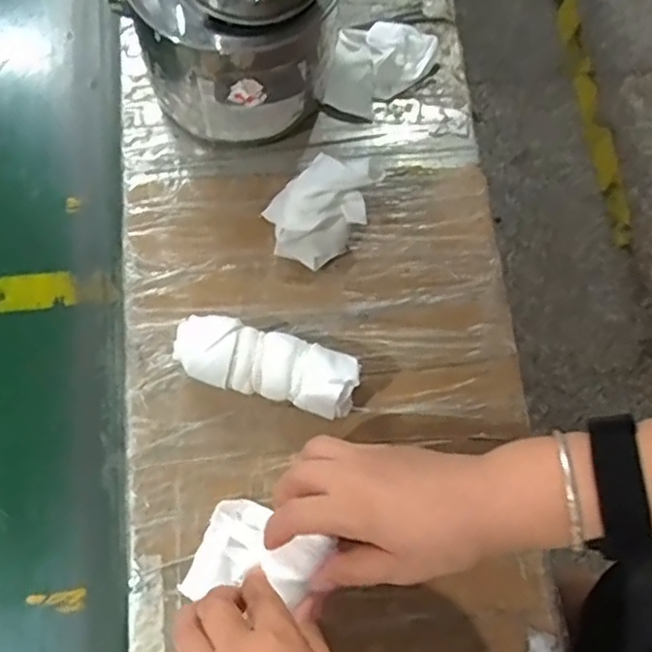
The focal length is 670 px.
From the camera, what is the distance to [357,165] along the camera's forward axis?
0.425m

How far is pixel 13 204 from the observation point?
1.667 ft

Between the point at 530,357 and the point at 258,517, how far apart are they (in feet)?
3.024

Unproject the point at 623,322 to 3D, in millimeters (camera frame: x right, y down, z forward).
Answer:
(554, -6, 1264)

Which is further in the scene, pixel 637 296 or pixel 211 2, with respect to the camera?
pixel 637 296

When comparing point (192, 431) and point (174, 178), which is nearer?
point (192, 431)

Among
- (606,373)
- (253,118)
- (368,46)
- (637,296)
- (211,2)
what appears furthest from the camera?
(637,296)

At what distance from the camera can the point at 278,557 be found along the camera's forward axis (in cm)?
39.0

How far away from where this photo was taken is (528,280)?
4.083 ft

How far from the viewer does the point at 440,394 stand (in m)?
0.456

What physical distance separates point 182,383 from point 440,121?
28.0cm

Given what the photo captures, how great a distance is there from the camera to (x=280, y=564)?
0.389 metres

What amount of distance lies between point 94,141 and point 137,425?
237 mm

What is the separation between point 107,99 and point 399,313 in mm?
294

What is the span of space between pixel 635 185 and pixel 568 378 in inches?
21.35

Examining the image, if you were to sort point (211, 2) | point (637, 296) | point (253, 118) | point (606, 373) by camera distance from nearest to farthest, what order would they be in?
point (211, 2) < point (253, 118) < point (606, 373) < point (637, 296)

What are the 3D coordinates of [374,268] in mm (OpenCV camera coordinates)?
(34, -41, 480)

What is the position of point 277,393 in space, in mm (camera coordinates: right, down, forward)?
(-30, 42, 419)

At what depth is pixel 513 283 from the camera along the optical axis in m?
1.237

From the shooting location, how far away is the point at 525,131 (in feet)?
4.632

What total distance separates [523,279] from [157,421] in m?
0.942

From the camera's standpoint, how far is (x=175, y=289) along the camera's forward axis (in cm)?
46.3

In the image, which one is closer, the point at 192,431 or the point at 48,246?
the point at 192,431
